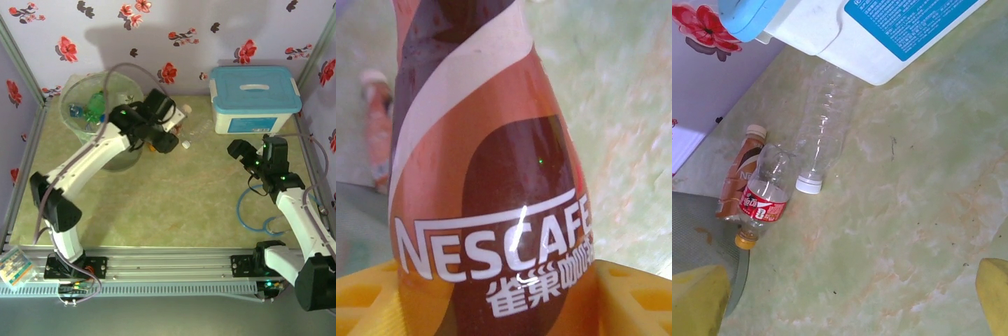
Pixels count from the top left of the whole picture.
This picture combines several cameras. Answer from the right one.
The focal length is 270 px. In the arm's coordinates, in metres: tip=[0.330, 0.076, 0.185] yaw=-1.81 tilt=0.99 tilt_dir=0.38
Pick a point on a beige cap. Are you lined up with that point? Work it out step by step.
Beige cap: at (756, 130)
Where the gripper would land if lowered straight down: (997, 260)
Error right in the picture ≈ -0.326 m
Error up in the picture ≈ 0.213 m
Picture right, in the arm's axes = (cos(yaw), sin(yaw)) = (cos(-1.81), sin(-1.81)) = (-0.237, -0.972)
Picture up, in the arm's axes = (-sin(yaw), cos(yaw)) = (0.972, -0.237)
Move = error right × picture right + error up × picture up = -0.326 × (-0.237, -0.972) + 0.213 × (0.972, -0.237) = (0.284, 0.266) m
New position = tip + move = (0.330, 0.076) + (0.284, 0.266) = (0.614, 0.342) m
Distance to move = √(0.284² + 0.266²) = 0.389 m
Lined up (within 0.02 m)? 0.389 ≥ 0.02, so no
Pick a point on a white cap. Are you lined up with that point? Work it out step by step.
White cap: at (808, 185)
Where the gripper would land if lowered straight down: (997, 260)
Error right in the picture ≈ -0.192 m
Error up in the picture ≈ 0.093 m
Picture right, in the arm's axes = (cos(yaw), sin(yaw)) = (cos(-1.81), sin(-1.81)) = (-0.237, -0.972)
Picture up, in the arm's axes = (-sin(yaw), cos(yaw)) = (0.972, -0.237)
Move = error right × picture right + error up × picture up = -0.192 × (-0.237, -0.972) + 0.093 × (0.972, -0.237) = (0.136, 0.165) m
New position = tip + move = (0.330, 0.076) + (0.136, 0.165) = (0.466, 0.241) m
Distance to move = √(0.136² + 0.165²) = 0.214 m
Lined up (within 0.02 m)? 0.214 ≥ 0.02, so no
